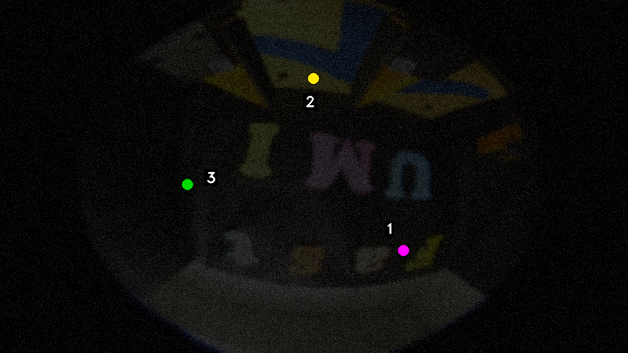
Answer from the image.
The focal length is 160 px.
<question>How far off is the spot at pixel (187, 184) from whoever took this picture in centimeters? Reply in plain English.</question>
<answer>The camera is 67 cm from the spot at pixel (187, 184).</answer>
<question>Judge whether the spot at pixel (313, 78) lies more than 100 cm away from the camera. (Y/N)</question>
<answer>N</answer>
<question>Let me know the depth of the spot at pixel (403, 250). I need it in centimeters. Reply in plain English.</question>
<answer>72 cm, roughly.</answer>
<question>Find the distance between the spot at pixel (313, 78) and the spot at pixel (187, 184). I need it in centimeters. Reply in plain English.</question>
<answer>The distance is about 94 cm.</answer>
